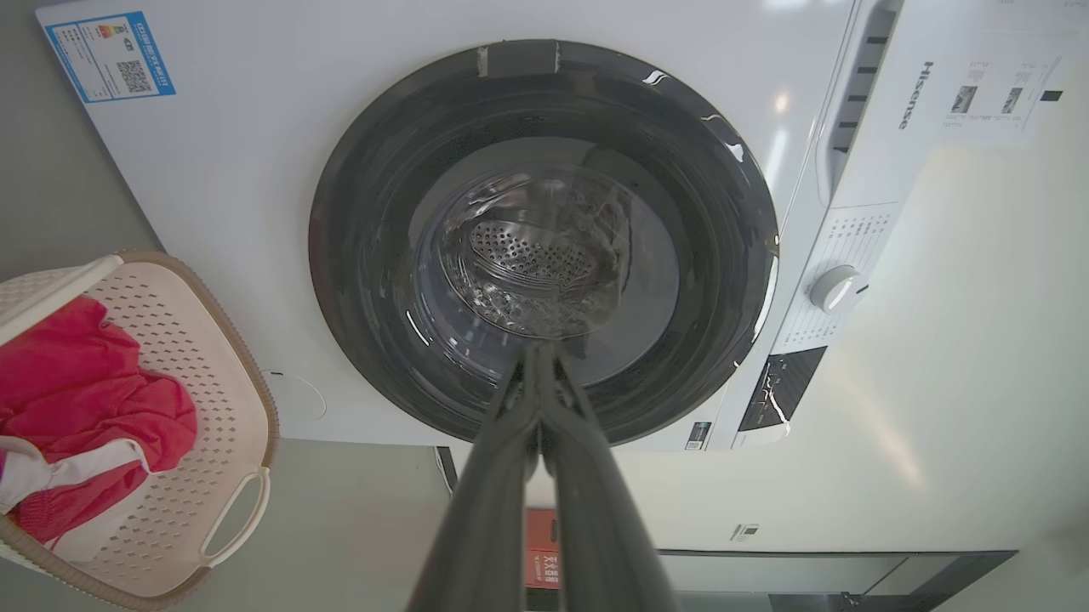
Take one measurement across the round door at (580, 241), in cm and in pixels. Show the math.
Physical size ≈ 46.2 cm
Edges: (309, 234), (777, 247)
Size in the image = sqrt((777 - 309)^2 + (247 - 234)^2) = 468 px
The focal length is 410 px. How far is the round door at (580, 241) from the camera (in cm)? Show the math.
Depth = focal length * physical size / size in the image = 410 * 46.2 / 468 = 40.5 cm
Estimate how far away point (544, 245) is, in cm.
48.0
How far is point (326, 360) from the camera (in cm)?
56.2
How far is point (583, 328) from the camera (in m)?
0.533
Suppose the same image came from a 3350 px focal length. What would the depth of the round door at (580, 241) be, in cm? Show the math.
Depth = focal length * physical size / size in the image = 3350 * 46.2 / 468 = 330.7 cm
